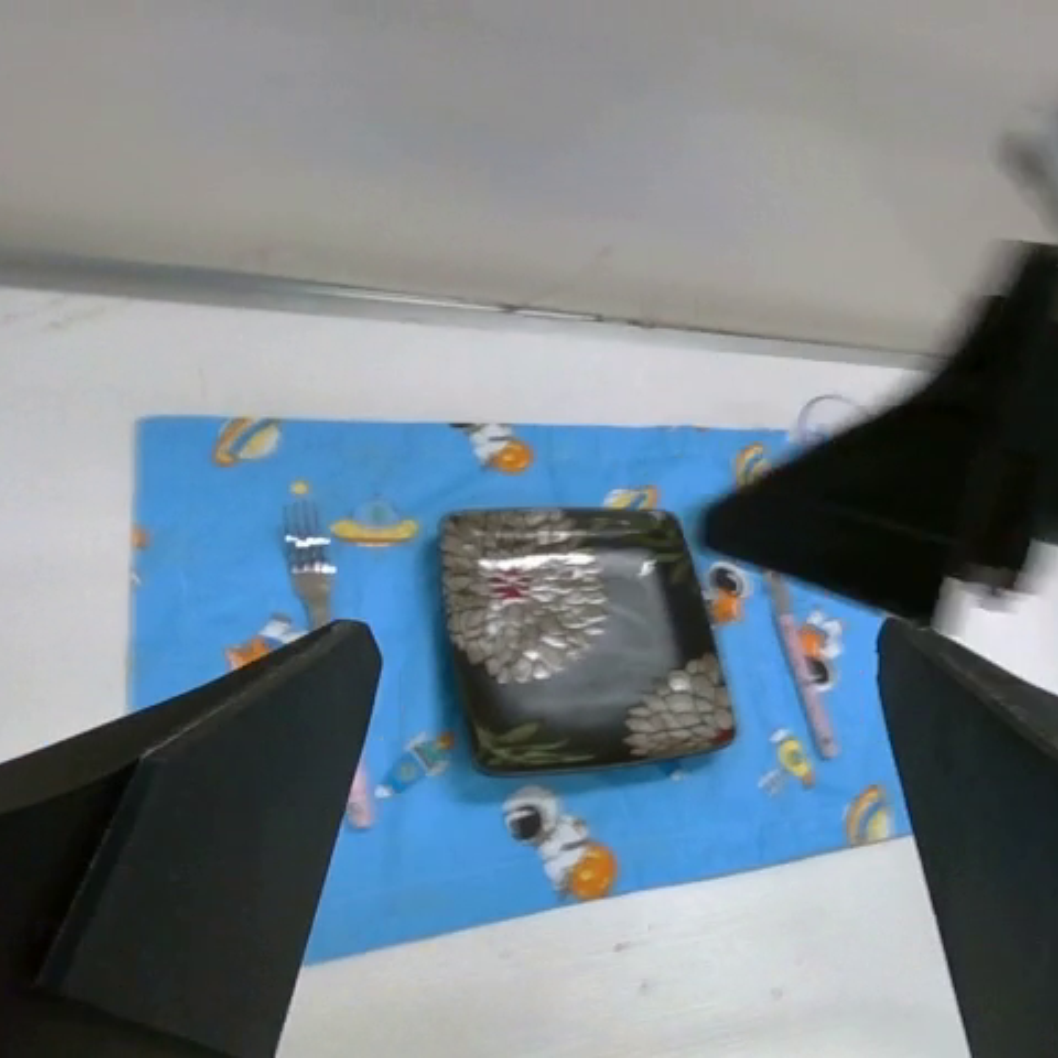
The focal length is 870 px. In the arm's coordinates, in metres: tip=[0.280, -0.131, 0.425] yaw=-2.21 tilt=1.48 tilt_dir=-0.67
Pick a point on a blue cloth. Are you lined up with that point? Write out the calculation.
Blue cloth: at (435, 869)
Spot straight below the gripper: (382, 959)
Offset right in the image: about 0.022 m
Offset up in the image: about 0.050 m
Image right, in the arm's axes = (cos(yaw), sin(yaw)) = (cos(-2.21), sin(-2.21)) = (-0.597, -0.803)
Image up, in the arm's axes = (-sin(yaw), cos(yaw)) = (0.803, -0.597)
Move = offset right * image right + offset up * image up = 0.022 * (-0.597, -0.803) + 0.050 * (0.803, -0.597) = (0.027, -0.048) m
Target = tip + move = (0.280, -0.131) + (0.027, -0.048) = (0.307, -0.179) m
Length of the move = sqrt(0.027^2 + (-0.048)^2) = 0.055 m
Lined up (within 0.02 m)? 0.055 >= 0.02, so no
